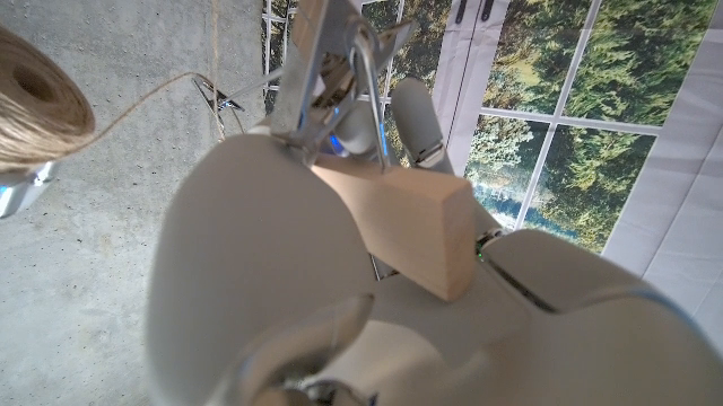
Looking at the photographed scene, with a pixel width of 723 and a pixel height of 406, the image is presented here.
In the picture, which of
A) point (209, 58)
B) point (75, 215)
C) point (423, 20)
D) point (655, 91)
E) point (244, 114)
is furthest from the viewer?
point (244, 114)

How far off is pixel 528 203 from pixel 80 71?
1045 millimetres

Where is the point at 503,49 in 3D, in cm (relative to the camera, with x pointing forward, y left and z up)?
(43.7, -25.6, 25.6)

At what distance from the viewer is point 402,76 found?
56.1cm

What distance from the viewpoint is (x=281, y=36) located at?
2.653 ft

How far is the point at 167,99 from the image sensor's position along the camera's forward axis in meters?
0.761

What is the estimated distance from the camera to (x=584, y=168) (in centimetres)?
39.5

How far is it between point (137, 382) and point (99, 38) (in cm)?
102.7

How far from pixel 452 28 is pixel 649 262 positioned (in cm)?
47.0

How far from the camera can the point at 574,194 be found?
406 mm

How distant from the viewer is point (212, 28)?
31.43 inches

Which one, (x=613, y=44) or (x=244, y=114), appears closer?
(x=613, y=44)

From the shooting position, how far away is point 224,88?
0.866m

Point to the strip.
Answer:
(412,230)

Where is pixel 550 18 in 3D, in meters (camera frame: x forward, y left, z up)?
(0.395, -0.306, 0.276)

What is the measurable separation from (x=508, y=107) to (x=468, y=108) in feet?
0.226

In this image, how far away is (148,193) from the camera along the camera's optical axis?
30.99 inches

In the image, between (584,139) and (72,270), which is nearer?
(584,139)
